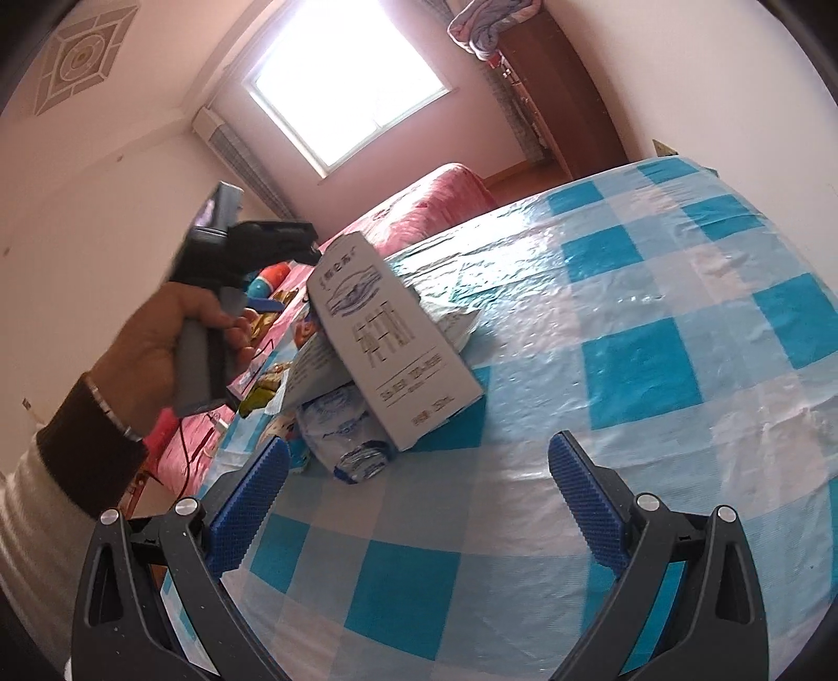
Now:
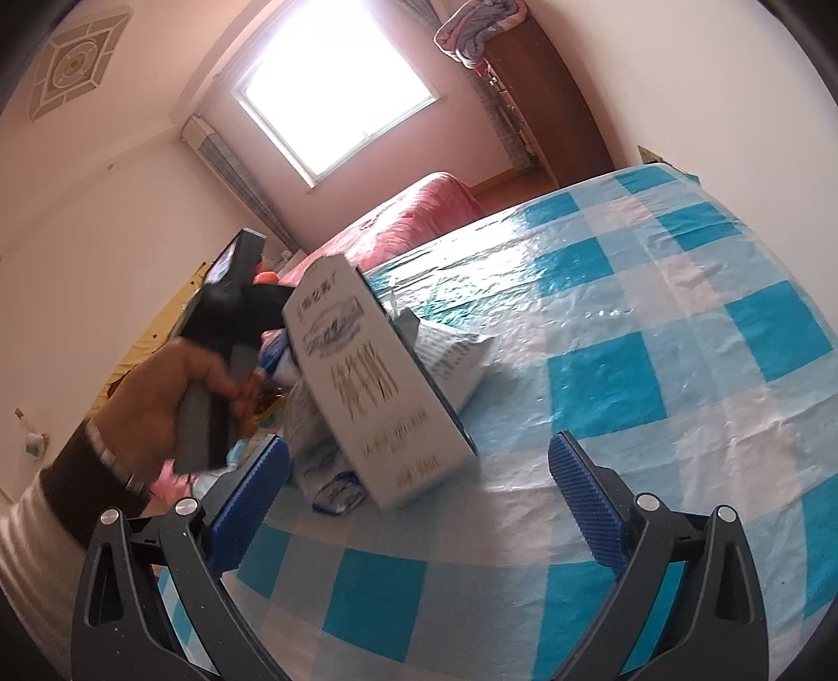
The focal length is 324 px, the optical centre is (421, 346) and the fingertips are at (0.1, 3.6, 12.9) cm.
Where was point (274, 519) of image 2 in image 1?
[285, 508]
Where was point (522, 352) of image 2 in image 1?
[555, 337]
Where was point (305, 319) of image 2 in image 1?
[328, 286]
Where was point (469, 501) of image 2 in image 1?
[505, 488]
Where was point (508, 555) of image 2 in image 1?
[547, 544]
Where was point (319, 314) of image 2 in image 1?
[341, 281]
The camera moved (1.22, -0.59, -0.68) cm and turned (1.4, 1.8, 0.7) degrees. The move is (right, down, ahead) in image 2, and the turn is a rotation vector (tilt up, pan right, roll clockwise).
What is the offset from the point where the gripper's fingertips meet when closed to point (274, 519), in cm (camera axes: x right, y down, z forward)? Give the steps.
In image 1: (285, 508)
Lens distortion: too large to triangulate
Estimated depth ≈ 20.7 cm
Right of the camera ≈ -11.5 cm
Down from the camera ≈ 13.5 cm
Offset = (right, down, depth) - fingertips = (-11.5, 13.5, 20.7) - (0.1, 3.6, 12.9) = (-11.6, 9.9, 7.8) cm
Between the fingers? no
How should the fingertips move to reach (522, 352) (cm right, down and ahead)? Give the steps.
In image 1: (555, 337)
Lens distortion: too large to triangulate
Estimated depth ≈ 19.0 cm
Right of the camera ≈ 6.1 cm
Down from the camera ≈ 0.4 cm
Offset = (right, down, depth) - fingertips = (6.1, 0.4, 19.0) - (0.1, 3.6, 12.9) = (6.0, -3.2, 6.1) cm
Between the fingers? no
